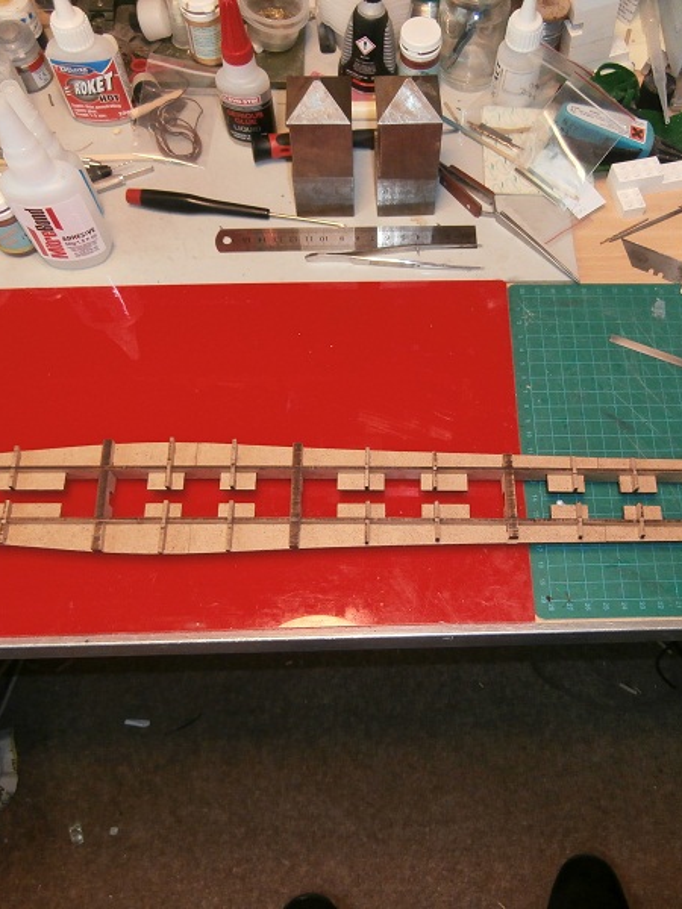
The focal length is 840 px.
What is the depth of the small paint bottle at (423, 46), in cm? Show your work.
Edges: (420, 16), (420, 75)
Actual size across the line of sight ≈ 4.2 cm
Size in pixels = 75 - 16 = 59 px
Distance from the camera = focal length · actual size / size in pixels = 840 · 4.2 / 59 = 59.8 cm
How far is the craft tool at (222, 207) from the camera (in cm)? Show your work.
Edges: (125, 195), (342, 225)
Actual size across the line of sight ≈ 14.3 cm
Size in pixels = √((342 - 125)² + (225 - 195)²) = 219 px
Distance from the camera = focal length · actual size / size in pixels = 840 · 14.3 / 219 = 54.8 cm
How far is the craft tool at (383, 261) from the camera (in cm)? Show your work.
Edges: (307, 255), (482, 267)
Actual size across the line of sight ≈ 11.5 cm
Size in pixels = √((482 - 307)² + (267 - 255)²) = 175 px
Distance from the camera = focal length · actual size / size in pixels = 840 · 11.5 / 175 = 55.2 cm
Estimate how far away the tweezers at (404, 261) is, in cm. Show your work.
Edges: (309, 253), (482, 268)
Actual size across the line of sight ≈ 11.4 cm
Size in pixels = √((482 - 309)² + (268 - 253)²) = 174 px
Distance from the camera = focal length · actual size / size in pixels = 840 · 11.4 / 174 = 55.0 cm
